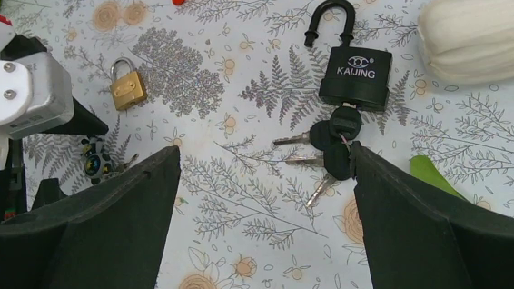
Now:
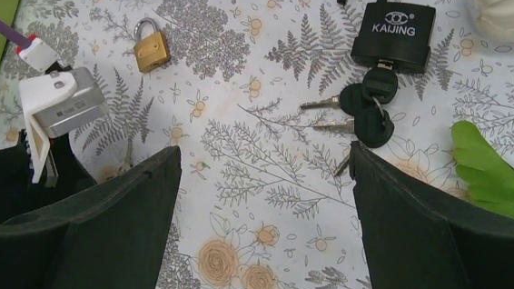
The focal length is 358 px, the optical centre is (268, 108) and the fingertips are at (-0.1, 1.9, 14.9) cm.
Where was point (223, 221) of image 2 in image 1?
[202, 255]
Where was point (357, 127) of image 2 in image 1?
[326, 161]
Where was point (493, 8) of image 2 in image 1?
[440, 57]
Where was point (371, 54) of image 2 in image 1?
[337, 95]
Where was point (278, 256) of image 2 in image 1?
[256, 287]
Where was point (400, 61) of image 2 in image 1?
[363, 101]
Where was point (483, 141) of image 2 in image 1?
[437, 172]
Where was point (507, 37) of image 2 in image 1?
[453, 80]
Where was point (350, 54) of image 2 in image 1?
[318, 94]
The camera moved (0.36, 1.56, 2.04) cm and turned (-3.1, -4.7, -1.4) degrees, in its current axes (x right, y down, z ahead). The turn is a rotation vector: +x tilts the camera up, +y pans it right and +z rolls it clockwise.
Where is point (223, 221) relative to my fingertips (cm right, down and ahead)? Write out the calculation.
Match in image 1: (202, 255)
Lens distortion: small
Without the rotation = (202, 255) rotated by (3.1, 4.7, 1.4) degrees = (230, 230)
Disparity in y = 230 − 221 = 9 px, too small to triangulate
Depth by eye ≈ 32.4 cm
Right of the camera = (x − centre x) × depth ÷ focal length = (223 − 268) × 32.4 ÷ 358 = -4.1 cm
Down from the camera = (y − centre y) × depth ÷ focal length = (221 − 108) × 32.4 ÷ 358 = 10.2 cm
From the fingertips = (right, down, depth) − fingertips = (-4.1, 10.2, 32.4) − (-0.1, 1.9, 14.9) = (-4.0, 8.3, 17.5) cm
Would the fingertips close on that exact spot? no
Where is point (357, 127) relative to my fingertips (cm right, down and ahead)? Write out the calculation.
Match in image 1: (326, 161)
Lens distortion: small
Without the rotation = (326, 161) rotated by (3.1, 4.7, 1.4) degrees = (355, 144)
Disparity in y = 144 − 127 = 17 px
Pixels from centre = 144 − 108 = 36 px
Depth = (focal length × move down − pixels from centre × move ahead) ÷ disparity = (358 × 1.56 − 36 × 2.04) ÷ 17 = (558.48 − 73.44) ÷ 17 = 485.04 ÷ 17 = 28.5 cm
Right of the camera = (x − centre x) × depth ÷ focal length = (357 − 268) × 28.5 ÷ 358 = 7.1 cm
Down from the camera = (y − centre y) × depth ÷ focal length = (127 − 108) × 28.5 ÷ 358 = 1.5 cm
From the fingertips = (right, down, depth) − fingertips = (7.1, 1.5, 28.5) − (-0.1, 1.9, 14.9) = (7.2, -0.4, 13.6) cm
Would the fingertips close on that exact spot? no
